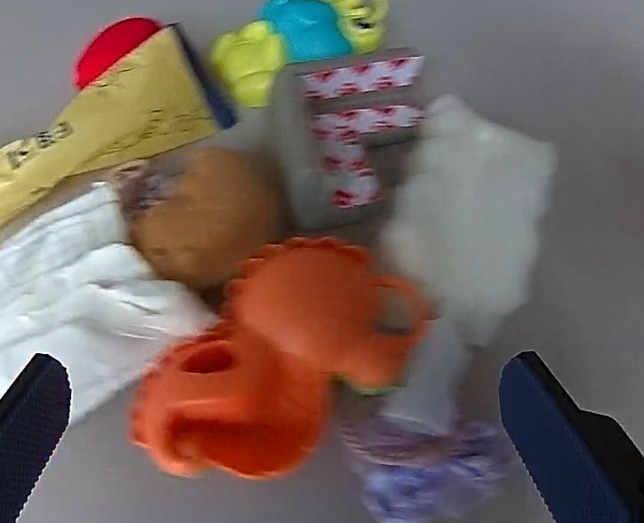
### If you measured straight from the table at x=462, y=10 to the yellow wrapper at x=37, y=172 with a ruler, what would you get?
235 mm

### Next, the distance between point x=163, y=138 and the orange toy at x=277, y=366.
98 mm

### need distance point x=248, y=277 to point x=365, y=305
32 mm

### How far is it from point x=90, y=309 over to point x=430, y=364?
89 mm

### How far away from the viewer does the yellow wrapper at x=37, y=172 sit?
154 mm

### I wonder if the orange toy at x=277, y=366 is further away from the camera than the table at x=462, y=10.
no

